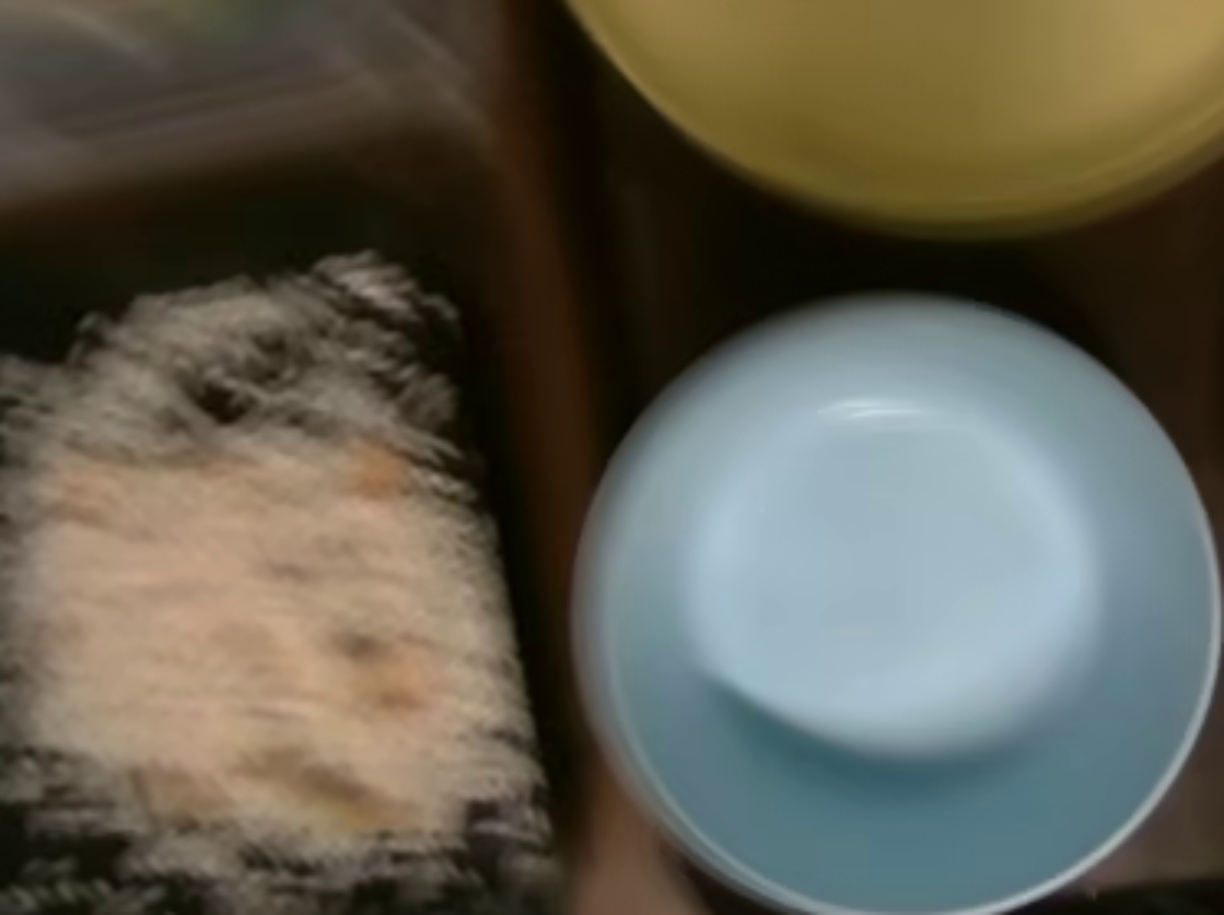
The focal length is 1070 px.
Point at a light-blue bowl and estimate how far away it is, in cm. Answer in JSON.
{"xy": [900, 611], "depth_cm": 23.8}
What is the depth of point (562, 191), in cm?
24.3
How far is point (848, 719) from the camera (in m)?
0.241
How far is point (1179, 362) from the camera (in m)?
0.237
